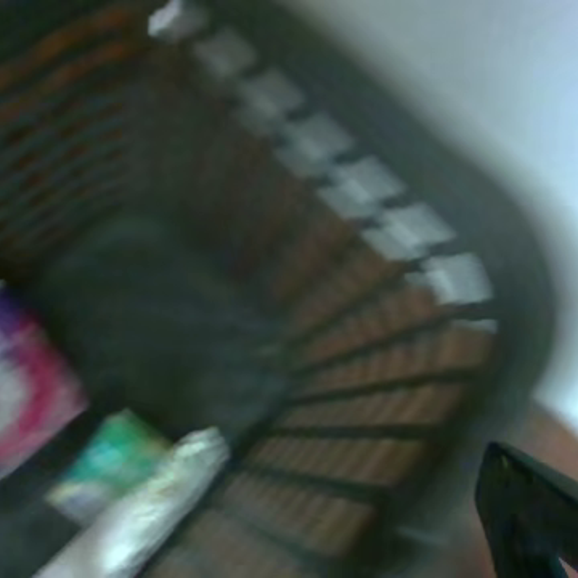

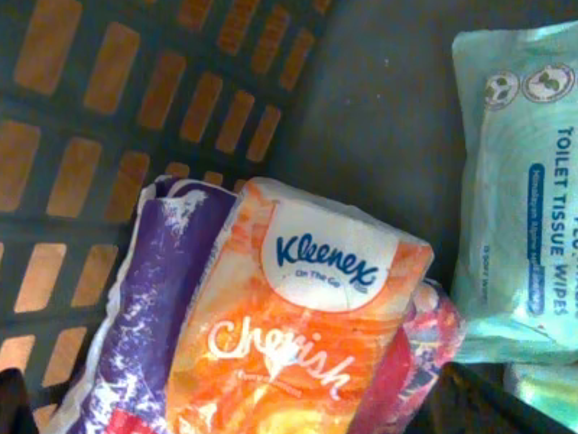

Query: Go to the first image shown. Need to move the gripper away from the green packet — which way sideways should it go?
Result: Right
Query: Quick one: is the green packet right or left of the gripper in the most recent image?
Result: Right
